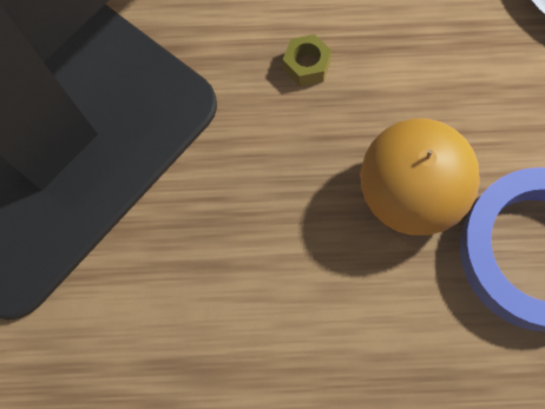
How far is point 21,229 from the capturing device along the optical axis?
47.7 cm

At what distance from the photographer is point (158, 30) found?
53.0 centimetres

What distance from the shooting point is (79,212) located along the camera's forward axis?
47.8 cm

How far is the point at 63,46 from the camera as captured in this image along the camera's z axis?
0.518 metres

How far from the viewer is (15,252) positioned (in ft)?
1.548

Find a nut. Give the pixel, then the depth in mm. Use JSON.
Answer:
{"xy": [303, 48], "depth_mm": 508}

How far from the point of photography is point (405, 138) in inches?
16.48

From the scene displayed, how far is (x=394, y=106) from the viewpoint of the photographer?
1.637ft

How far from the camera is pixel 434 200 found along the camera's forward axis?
0.410 m
